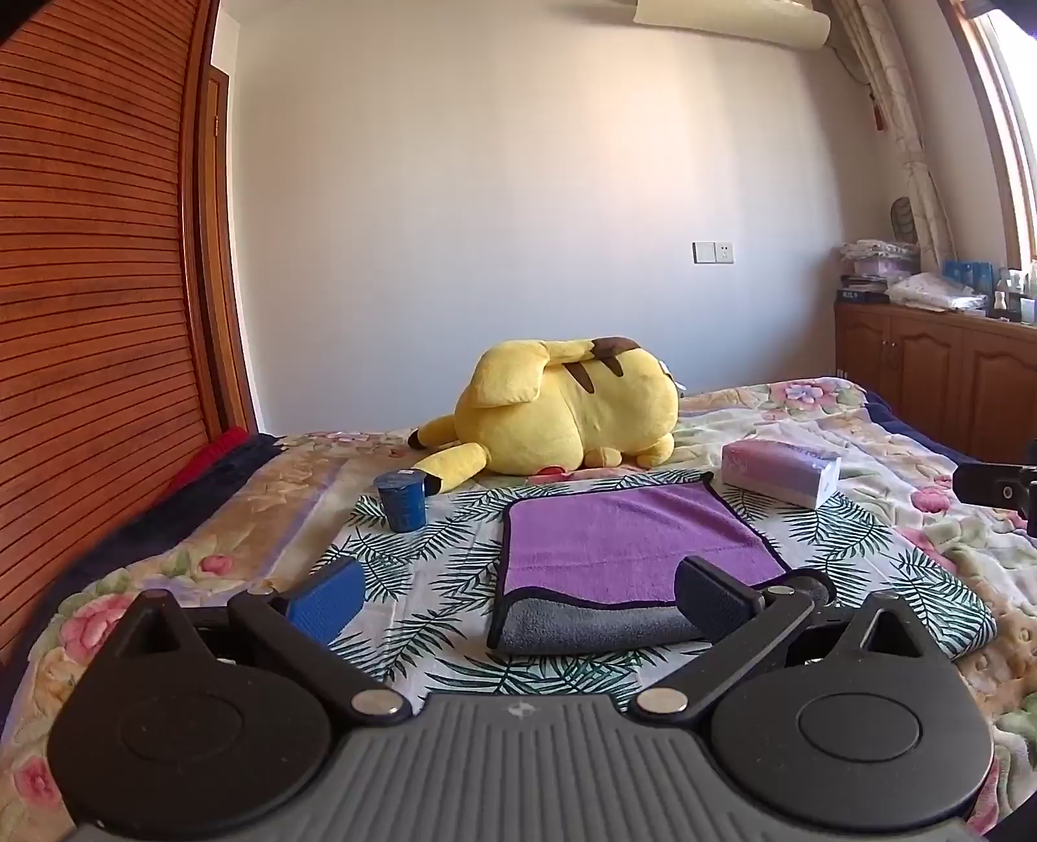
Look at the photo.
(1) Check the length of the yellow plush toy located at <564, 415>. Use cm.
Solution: ~38.1 centimetres
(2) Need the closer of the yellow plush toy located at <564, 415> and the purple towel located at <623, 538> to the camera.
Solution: the purple towel
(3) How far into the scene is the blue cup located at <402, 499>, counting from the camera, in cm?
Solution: ~58.0 centimetres
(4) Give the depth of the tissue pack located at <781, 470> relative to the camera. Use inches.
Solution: ~22.0 inches
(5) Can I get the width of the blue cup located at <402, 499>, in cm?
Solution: ~6.0 centimetres
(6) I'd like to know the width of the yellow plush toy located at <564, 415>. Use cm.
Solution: ~21.6 centimetres
